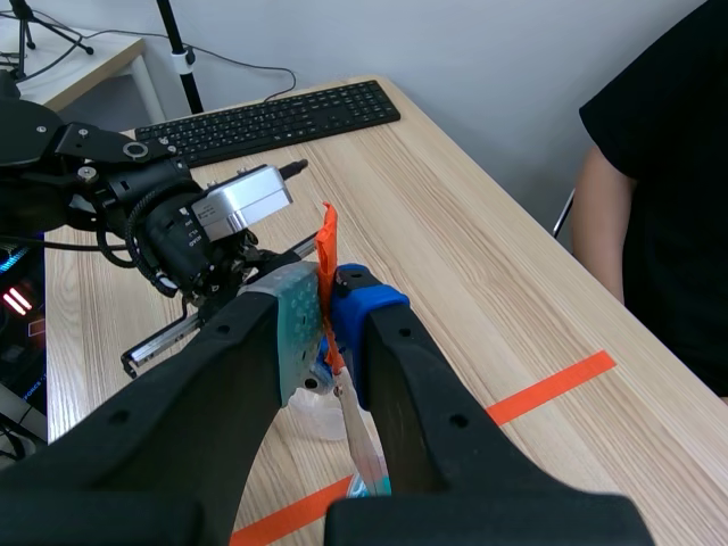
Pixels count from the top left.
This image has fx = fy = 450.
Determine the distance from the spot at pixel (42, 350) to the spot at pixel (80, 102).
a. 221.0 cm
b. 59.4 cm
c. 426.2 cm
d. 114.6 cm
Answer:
b. 59.4 cm
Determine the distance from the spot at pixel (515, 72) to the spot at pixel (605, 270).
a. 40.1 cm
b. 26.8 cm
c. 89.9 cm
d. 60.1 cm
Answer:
a. 40.1 cm
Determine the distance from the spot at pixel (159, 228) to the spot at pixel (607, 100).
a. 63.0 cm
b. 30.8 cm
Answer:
a. 63.0 cm
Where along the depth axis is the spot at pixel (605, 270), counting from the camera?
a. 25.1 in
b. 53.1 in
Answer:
a. 25.1 in
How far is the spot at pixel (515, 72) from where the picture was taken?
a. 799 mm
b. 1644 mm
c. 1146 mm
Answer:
a. 799 mm
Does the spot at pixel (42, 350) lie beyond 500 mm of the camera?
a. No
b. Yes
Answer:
b. Yes
